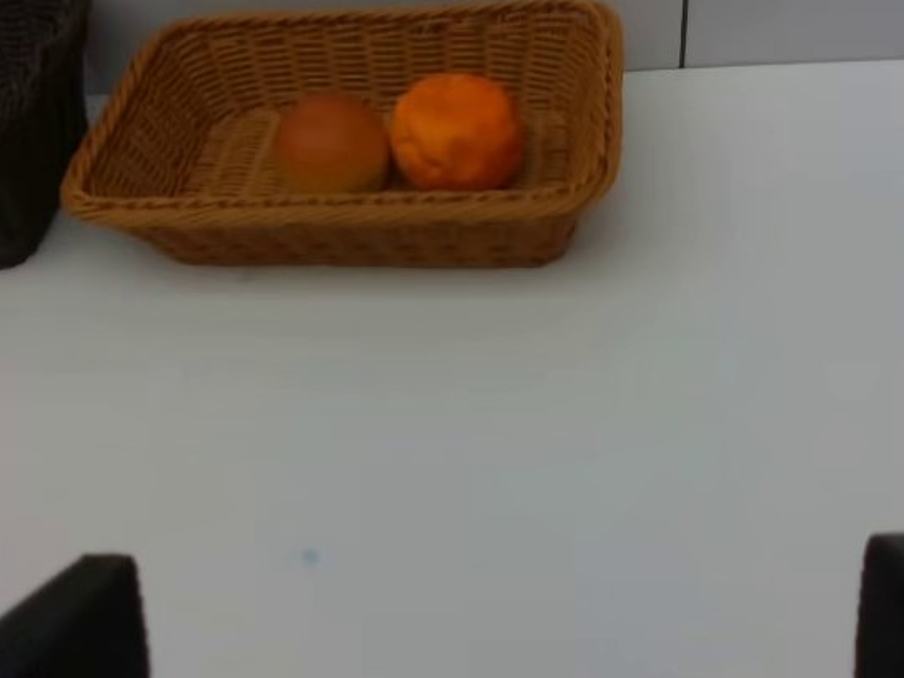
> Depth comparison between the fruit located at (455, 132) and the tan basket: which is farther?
The tan basket is more distant.
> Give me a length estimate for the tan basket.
29.4 centimetres, roughly.
